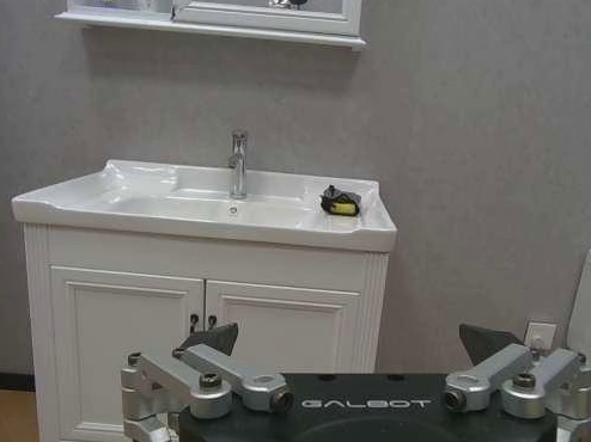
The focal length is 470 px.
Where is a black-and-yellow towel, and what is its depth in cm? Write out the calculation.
Location: (341, 202)
Edges: (320, 199), (360, 203)
Size in pixels = sqrt((360 - 320)^2 + (203 - 199)^2) = 40 px
Physical size: about 9.4 cm
Distance = focal length * physical size / size in pixels = 470 * 9.4 / 40 = 110.5 cm
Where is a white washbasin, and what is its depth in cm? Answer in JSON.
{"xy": [69, 204], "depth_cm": 91.7}
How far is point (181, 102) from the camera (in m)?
1.210
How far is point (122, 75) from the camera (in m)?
1.196
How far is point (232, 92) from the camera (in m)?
1.200
